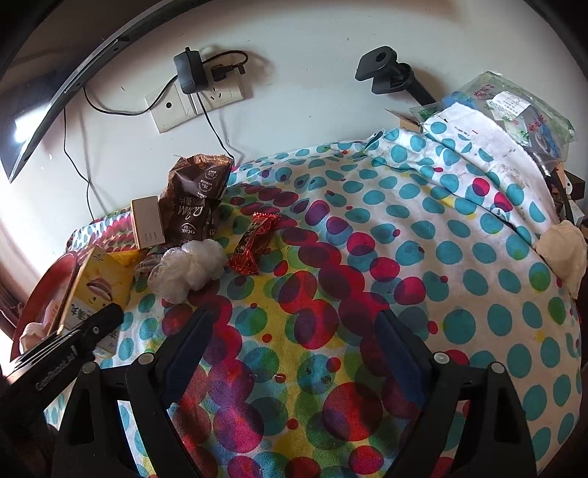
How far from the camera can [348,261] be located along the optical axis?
0.170 meters

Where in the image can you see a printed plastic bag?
(515, 110)

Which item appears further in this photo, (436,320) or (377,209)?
(377,209)

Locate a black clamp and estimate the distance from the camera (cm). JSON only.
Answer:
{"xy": [382, 70], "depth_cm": 21.6}

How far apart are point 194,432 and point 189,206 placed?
21.2cm

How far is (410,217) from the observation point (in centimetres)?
18.7

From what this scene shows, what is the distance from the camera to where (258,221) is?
0.207 metres

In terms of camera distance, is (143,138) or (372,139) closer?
(372,139)

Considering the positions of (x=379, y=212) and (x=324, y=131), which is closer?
(x=379, y=212)

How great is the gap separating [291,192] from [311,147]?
0.470 ft

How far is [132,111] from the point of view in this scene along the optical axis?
28.5cm

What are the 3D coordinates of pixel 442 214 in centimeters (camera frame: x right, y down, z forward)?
(14.1, -3.3, 17.8)

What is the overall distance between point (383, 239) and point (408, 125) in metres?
0.276

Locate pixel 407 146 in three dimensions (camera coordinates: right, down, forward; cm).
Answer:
(14.8, -13.3, 24.4)

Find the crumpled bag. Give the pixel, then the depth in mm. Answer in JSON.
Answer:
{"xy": [191, 272], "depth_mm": 171}

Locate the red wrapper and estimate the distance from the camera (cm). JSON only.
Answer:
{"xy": [254, 243], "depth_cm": 19.1}

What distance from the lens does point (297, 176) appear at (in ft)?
0.926

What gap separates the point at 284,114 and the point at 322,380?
0.371 metres

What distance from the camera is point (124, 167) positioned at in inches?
14.22

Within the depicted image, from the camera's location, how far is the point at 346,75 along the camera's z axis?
280 millimetres

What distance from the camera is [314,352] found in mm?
126
